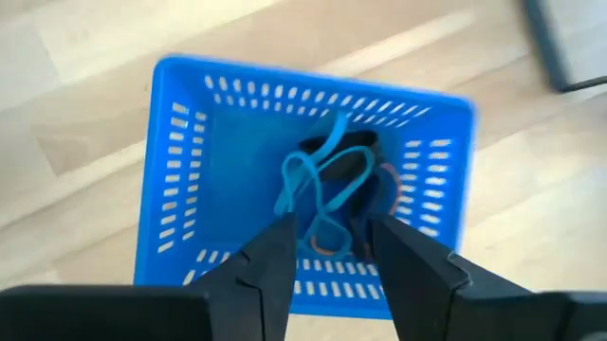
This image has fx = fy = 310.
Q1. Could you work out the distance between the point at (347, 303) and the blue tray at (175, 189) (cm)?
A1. approx 10.5 centimetres

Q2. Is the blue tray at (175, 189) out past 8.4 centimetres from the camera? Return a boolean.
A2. True

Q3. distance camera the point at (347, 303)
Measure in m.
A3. Around 0.153 metres.

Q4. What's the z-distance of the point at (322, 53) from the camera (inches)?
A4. Its depth is about 7.8 inches.

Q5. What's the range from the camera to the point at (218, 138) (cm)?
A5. The camera is 19.2 centimetres from the point at (218, 138).

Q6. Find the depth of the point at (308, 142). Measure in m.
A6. I'd say 0.191 metres.

